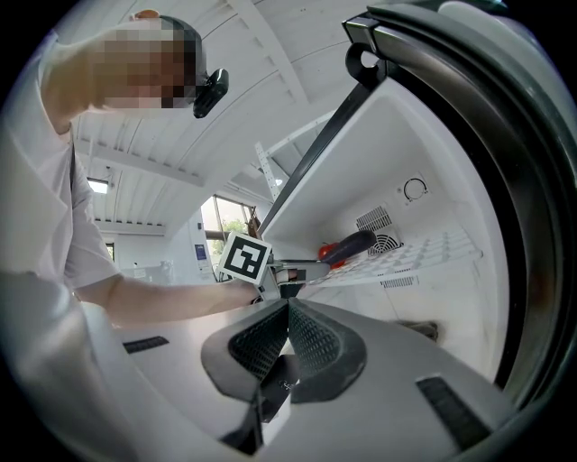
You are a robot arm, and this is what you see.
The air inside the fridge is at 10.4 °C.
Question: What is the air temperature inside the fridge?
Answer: The air inside the fridge is at 10.4 °C.

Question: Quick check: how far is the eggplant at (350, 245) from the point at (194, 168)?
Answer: Measured in 3D, the distance from the eggplant at (350, 245) to the point at (194, 168) is 2.315 m.

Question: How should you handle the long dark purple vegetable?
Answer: Grip it gently around its middle so that its skin isn't bruised.

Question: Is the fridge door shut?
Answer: No, it's open.

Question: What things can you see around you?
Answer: Open fridge, wire shelf, eggplant, red item, black-and-white marker, person, gripper jaws

